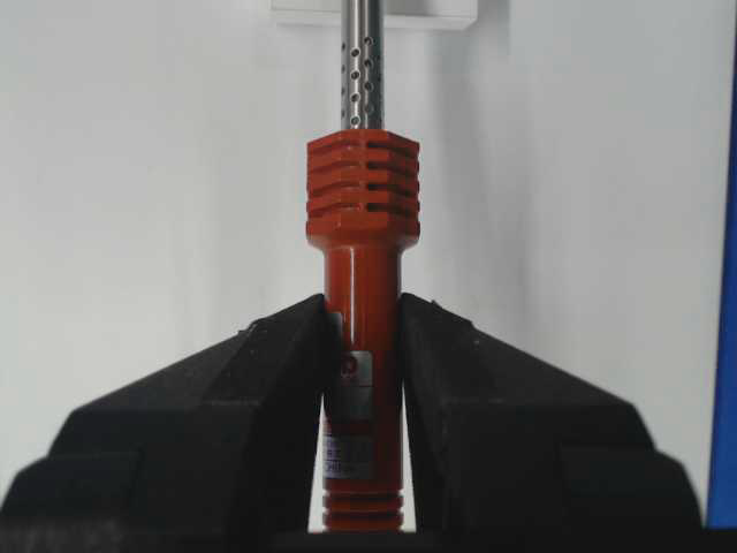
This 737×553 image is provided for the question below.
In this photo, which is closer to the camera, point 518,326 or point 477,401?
point 477,401

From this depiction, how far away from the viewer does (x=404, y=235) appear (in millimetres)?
153

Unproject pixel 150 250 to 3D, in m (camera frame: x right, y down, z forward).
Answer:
(-0.062, -0.011, 0.217)

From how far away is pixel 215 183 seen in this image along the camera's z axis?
0.217 meters

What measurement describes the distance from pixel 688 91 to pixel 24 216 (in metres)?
0.202

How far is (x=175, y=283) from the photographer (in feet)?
0.719

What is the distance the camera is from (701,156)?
0.235 metres

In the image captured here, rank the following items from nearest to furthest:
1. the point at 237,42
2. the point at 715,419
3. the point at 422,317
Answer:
the point at 422,317 → the point at 237,42 → the point at 715,419

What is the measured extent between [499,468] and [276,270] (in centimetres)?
15.6

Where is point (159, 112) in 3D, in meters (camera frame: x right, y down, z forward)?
(-0.058, -0.050, 0.213)

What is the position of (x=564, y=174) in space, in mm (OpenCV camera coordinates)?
(62, -35, 230)

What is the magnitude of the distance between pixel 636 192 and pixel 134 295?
156mm

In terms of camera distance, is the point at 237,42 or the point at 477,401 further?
the point at 237,42

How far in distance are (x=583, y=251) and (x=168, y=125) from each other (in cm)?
13.1

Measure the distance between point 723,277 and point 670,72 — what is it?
6.8cm

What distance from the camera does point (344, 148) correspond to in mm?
153

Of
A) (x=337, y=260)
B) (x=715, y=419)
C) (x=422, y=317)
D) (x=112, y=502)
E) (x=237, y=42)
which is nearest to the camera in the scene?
(x=112, y=502)

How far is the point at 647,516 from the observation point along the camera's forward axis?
6.9cm

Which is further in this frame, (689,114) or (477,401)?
(689,114)

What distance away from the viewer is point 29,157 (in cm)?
21.0

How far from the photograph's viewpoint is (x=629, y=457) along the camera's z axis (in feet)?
0.244

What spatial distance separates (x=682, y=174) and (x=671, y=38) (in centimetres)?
4.2

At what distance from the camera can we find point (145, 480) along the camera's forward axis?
71mm
